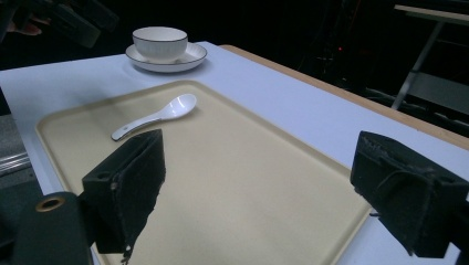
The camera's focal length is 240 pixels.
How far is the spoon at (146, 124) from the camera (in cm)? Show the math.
True span ≈ 13.4 cm
Endpoints: (116, 141), (195, 98)
Span in the image = √((195 − 116)² + (141 − 98)²) = 90 px
Depth = focal length × true span / span in the image = 240 × 13.4 / 90 = 35.7 cm
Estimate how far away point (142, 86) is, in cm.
45.5
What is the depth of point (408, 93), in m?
1.54
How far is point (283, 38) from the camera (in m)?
1.80
